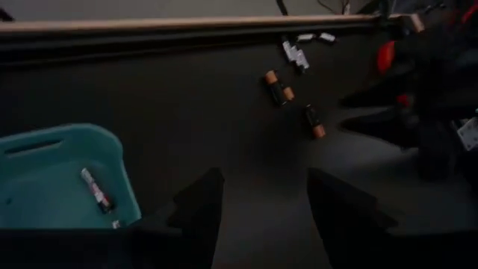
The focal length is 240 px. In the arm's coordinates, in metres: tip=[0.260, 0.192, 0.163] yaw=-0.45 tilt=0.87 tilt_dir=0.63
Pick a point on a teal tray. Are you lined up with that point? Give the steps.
Teal tray: at (64, 175)
Where the gripper would land, going straight down: (172, 210)
Gap right in the image ≈ -0.095 m
Gap up in the image ≈ 0.023 m
Image right, in the arm's axes = (cos(yaw), sin(yaw)) = (cos(-0.45), sin(-0.45)) = (0.900, -0.435)
Image up, in the arm's axes = (-sin(yaw), cos(yaw)) = (0.435, 0.900)
Move = gap right × image right + gap up × image up = -0.095 × (0.900, -0.435) + 0.023 × (0.435, 0.900) = (-0.075, 0.062) m
New position = tip + move = (0.260, 0.192) + (-0.075, 0.062) = (0.185, 0.254) m
Distance to move = √((-0.075)² + 0.062²) = 0.097 m
Lined up (within 0.02 m)? 0.097 ≥ 0.02, so no
